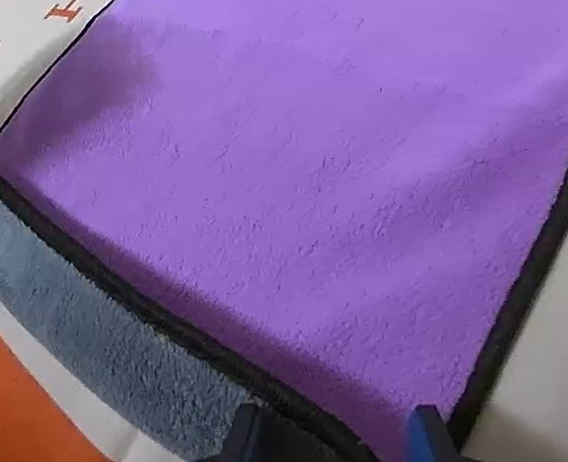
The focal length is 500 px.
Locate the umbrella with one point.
I'd need a view that shows the umbrella, and this one doesn't.
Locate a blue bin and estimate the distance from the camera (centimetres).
I can't spot any blue bin.
From where this photo was taken, how far away is point x=132, y=400 (centimetres)? Tell me briefly.
Maybe 14.5 centimetres.
